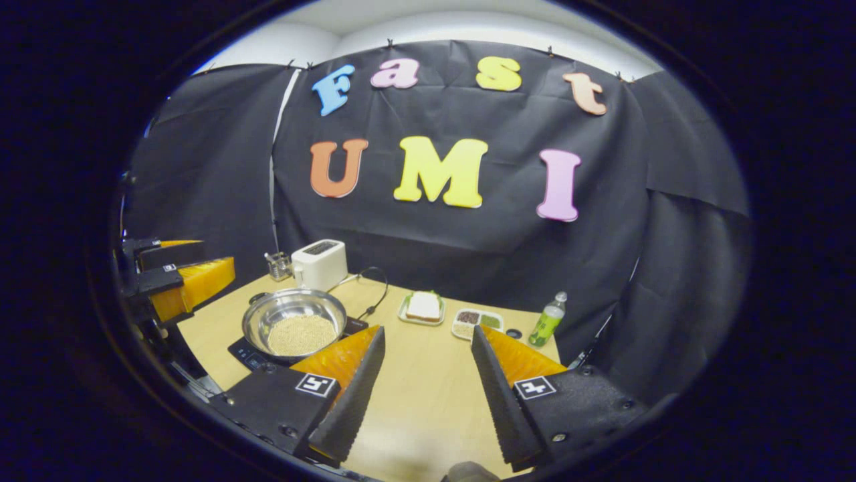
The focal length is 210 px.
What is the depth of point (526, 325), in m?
0.638
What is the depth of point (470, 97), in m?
0.695
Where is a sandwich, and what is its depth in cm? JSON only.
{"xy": [422, 308], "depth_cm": 66.7}
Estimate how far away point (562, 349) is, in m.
0.849
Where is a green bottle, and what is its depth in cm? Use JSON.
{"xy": [550, 318], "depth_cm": 47.6}
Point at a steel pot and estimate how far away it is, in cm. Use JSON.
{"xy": [293, 323], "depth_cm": 44.6}
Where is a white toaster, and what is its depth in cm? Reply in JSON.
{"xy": [319, 263], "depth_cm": 68.0}
